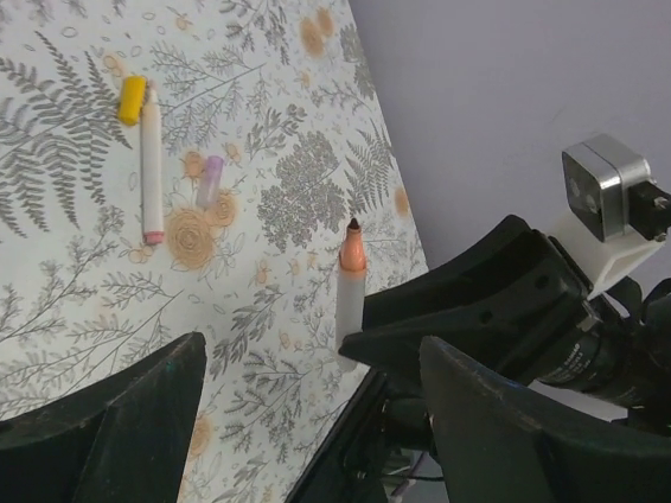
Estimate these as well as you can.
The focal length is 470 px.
Is the statement 'the yellow cap @ <133, 89> is to the left of the gripper, as the camera sees it' true or false?
Answer: true
Would nudging the yellow cap @ <133, 89> a little to the right in the camera's view make the gap between the yellow cap @ <133, 89> and the gripper smaller or larger?
Answer: smaller
